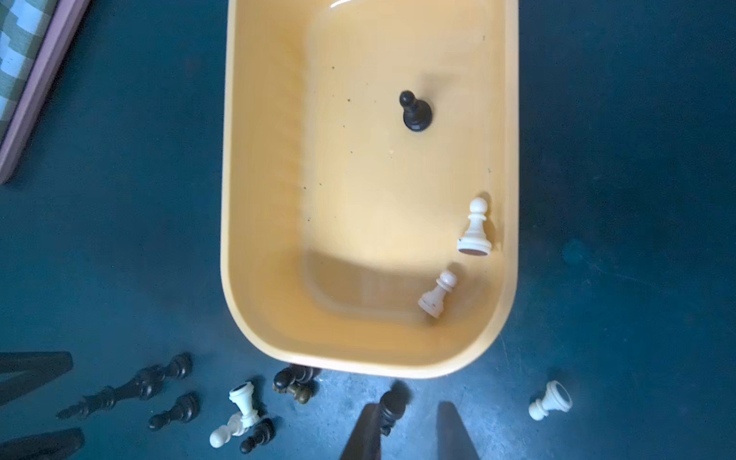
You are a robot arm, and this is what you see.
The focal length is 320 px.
Q1. Range to the black pawn at pixel column 414, row 110, in mm? A rough figure will do. Leave out the unit.
A1. 208

Q2. The yellow storage box at pixel column 226, row 208 — depth, in mm? A rough figure will do. Leave out the unit.
A2. 197

Q3. Is it the case that the spot at column 311, row 344 lies farther from the camera than the spot at column 378, row 287? (Y/N)
A3. N

Q4. what is distance between the black pawn at pixel column 414, row 110 and the yellow storage box at pixel column 226, row 208
Measure in mm. A rough figure will do. Leave out the unit.
A4. 128

Q5. I want to know how far the spot at column 438, row 112 is from the spot at column 305, row 317. Measure in mm. A rough figure will do. Leave out the unit.
A5. 157

Q6. Work out how far the spot at column 134, row 434 is from the camera's viewpoint. Measure in mm. A rough figure will do. Leave out the unit.
A6. 314

Q7. i need the depth for the spot at column 213, row 327
Measure in mm. A rough figure will do. Leave out the unit.
A7. 288

Q8. How far are the spot at column 210, row 152 and the spot at column 378, row 287 from each other, in mm? A rough figure will do. Leave out the unit.
A8. 197

